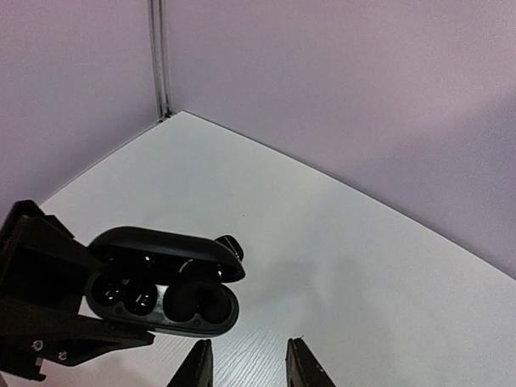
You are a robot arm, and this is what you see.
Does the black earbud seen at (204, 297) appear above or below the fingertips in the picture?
The black earbud seen at (204, 297) appears above the fingertips in the picture.
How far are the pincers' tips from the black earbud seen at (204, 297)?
It measures 2.8 cm.
